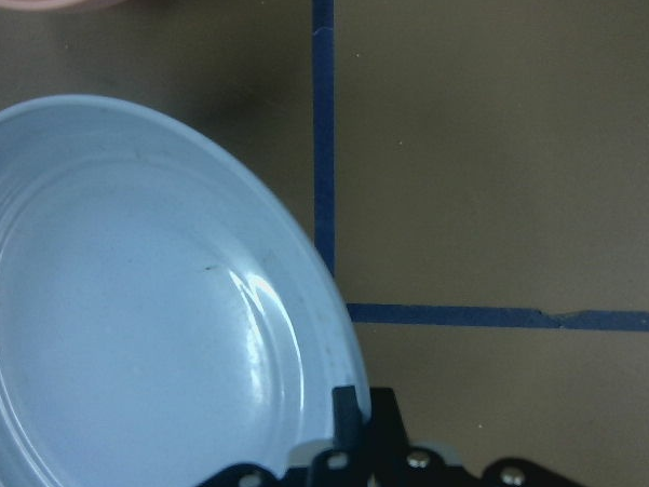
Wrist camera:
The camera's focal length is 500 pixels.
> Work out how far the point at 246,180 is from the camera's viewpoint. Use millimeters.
161 mm
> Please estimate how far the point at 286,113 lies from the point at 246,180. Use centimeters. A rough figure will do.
9 cm
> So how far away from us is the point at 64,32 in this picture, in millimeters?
249 mm
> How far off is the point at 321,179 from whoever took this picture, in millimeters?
246 mm
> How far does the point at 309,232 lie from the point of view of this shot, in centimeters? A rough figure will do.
25 cm
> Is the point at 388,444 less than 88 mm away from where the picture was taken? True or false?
False
